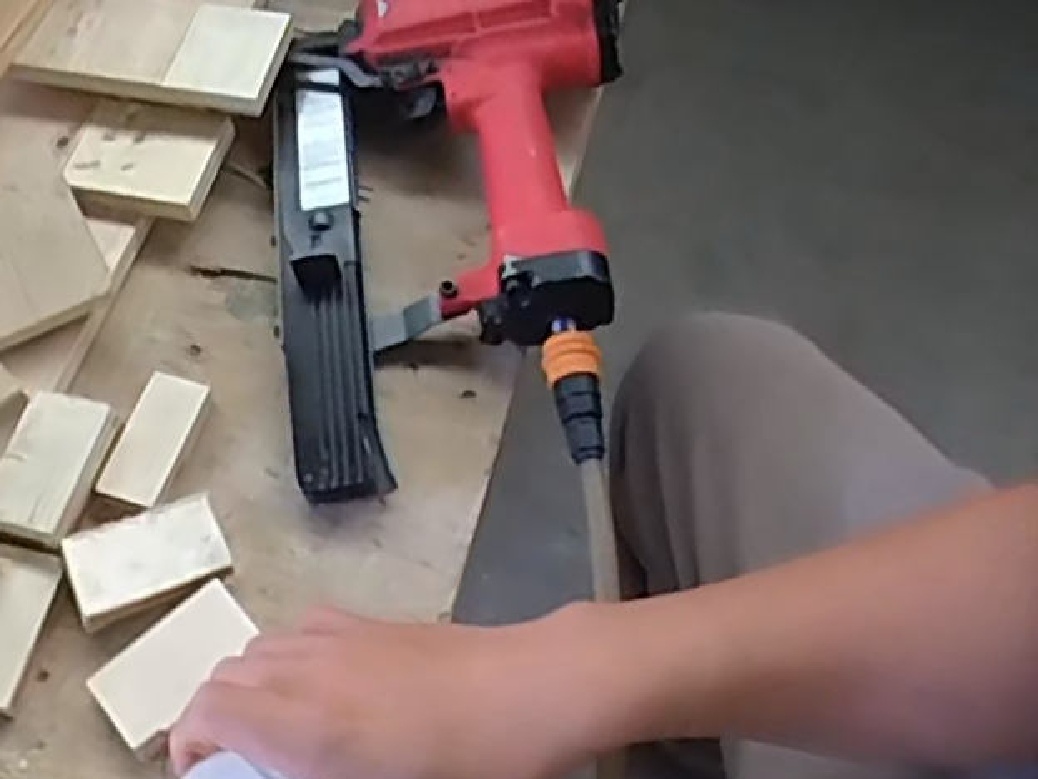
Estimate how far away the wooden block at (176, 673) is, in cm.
47.9
